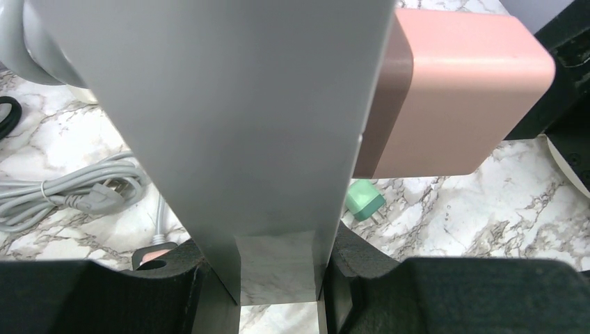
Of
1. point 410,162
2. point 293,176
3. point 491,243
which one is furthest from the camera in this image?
point 491,243

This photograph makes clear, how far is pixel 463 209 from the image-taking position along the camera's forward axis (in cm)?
44.3

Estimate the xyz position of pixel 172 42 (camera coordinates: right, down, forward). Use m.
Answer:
(-0.016, -0.017, 0.039)

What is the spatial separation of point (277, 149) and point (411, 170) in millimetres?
49

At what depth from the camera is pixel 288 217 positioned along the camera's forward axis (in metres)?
0.072

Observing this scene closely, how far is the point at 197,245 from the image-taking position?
3.14 inches

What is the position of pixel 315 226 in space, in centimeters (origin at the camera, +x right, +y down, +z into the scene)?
(0.4, 1.4, 7.6)

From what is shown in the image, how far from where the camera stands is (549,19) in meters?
0.579

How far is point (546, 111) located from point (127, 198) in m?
0.378

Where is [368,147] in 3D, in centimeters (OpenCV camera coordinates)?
(1.8, -0.6, 7.7)

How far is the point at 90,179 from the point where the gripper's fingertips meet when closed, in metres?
0.276

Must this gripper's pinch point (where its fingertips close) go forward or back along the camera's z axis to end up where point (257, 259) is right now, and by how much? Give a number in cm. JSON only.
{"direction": "back", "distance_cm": 5.9}

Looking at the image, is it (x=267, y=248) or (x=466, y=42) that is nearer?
(x=466, y=42)

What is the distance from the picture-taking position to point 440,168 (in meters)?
0.087

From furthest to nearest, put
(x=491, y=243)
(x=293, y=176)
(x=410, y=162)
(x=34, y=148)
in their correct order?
1. (x=491, y=243)
2. (x=34, y=148)
3. (x=410, y=162)
4. (x=293, y=176)

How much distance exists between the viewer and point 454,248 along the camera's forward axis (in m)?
0.422

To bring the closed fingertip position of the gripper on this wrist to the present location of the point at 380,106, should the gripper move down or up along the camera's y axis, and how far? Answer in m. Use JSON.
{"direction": "up", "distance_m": 0.033}

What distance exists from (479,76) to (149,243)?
1.223ft

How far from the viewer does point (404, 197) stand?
1.409 feet

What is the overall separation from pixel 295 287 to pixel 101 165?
0.305m

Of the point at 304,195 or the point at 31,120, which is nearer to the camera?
the point at 304,195

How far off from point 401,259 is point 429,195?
10.5 centimetres

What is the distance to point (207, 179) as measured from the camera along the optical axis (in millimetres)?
60

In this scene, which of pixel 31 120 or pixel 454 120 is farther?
pixel 31 120

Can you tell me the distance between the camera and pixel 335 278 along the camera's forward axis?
0.244 ft

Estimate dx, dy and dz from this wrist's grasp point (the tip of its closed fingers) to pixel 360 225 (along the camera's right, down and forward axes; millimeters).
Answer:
(91, 55, 256)
